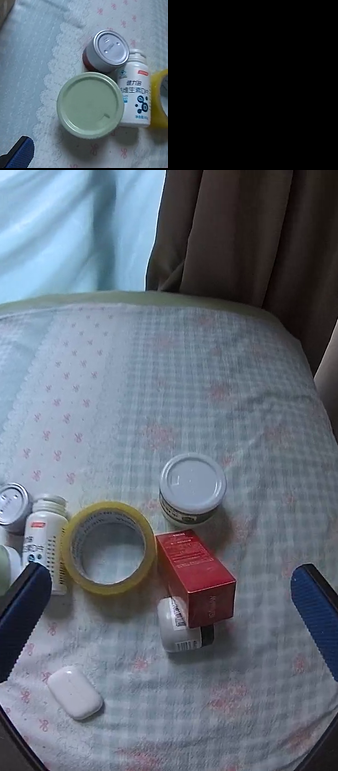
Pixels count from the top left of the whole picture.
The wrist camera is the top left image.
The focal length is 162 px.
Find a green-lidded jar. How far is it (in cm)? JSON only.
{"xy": [90, 105], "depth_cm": 13.7}
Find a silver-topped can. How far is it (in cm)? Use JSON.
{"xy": [109, 51], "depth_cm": 17.4}
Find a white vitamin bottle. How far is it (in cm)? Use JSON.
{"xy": [135, 92], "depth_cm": 17.3}
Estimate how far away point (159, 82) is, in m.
0.198
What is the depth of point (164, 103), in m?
0.249
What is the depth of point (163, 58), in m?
0.273
